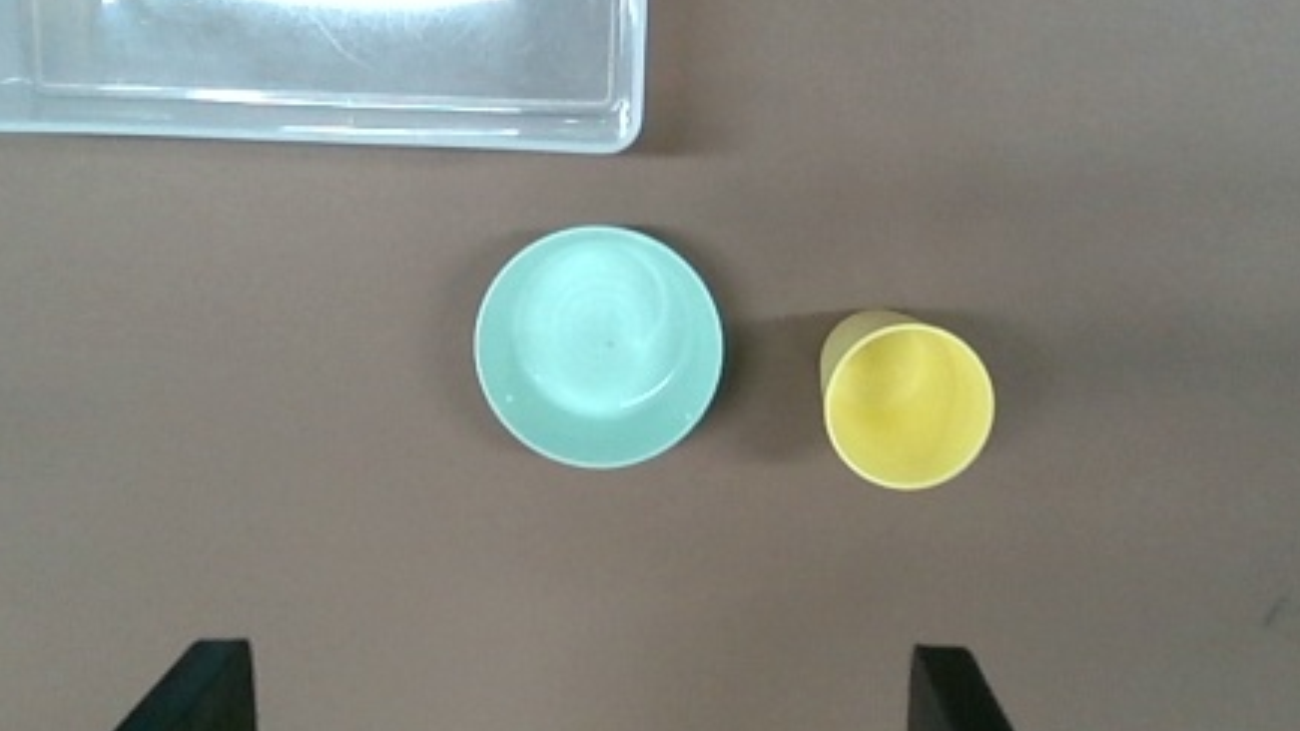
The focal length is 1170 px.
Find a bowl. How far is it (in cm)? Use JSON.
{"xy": [597, 352], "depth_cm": 60.1}
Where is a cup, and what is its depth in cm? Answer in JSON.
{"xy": [909, 405], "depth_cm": 57.6}
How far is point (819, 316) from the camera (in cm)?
59.8
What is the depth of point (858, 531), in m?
0.620
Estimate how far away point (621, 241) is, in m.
0.589
